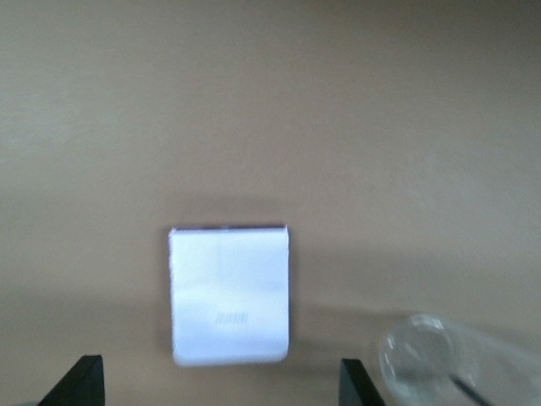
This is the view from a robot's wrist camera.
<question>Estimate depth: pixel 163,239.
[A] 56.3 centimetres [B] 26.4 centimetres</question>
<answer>B</answer>
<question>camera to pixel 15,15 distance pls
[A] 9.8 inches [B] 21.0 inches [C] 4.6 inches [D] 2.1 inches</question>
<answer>A</answer>
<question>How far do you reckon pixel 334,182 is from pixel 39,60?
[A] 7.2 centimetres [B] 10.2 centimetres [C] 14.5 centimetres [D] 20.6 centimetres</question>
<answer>D</answer>
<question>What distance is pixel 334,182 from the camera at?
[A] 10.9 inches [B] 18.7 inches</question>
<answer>A</answer>
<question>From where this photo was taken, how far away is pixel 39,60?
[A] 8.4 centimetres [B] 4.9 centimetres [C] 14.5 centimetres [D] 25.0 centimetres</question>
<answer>D</answer>
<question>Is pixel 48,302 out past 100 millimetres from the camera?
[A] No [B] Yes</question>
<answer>B</answer>
